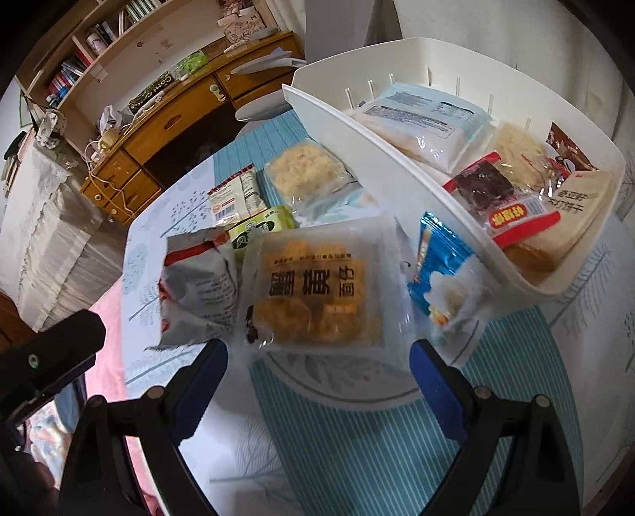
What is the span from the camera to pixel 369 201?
207 millimetres

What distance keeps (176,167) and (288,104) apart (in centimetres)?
88.2

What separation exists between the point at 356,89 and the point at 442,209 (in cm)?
26.1

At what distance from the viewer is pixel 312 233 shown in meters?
0.162

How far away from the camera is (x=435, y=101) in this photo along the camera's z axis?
8.05 inches

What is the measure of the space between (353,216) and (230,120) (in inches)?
36.90

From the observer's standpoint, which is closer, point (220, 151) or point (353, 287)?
point (353, 287)

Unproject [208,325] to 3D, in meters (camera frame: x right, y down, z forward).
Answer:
(-0.073, 0.034, 0.145)

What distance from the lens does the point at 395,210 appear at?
0.170 m

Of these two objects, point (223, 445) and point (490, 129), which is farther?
point (490, 129)

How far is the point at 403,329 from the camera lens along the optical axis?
0.447 ft

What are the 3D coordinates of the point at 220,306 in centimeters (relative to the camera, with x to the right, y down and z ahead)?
(-6.3, 2.1, 14.7)

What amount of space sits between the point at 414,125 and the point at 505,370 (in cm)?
22.8

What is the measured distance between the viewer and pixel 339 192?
0.211 metres

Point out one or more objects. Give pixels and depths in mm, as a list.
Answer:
- blue packet [440, 273]: 104 mm
- white basket [397, 158]: 110 mm

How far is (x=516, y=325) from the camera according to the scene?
0.130 metres

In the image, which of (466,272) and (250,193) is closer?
(466,272)

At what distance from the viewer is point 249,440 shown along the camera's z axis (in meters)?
0.153
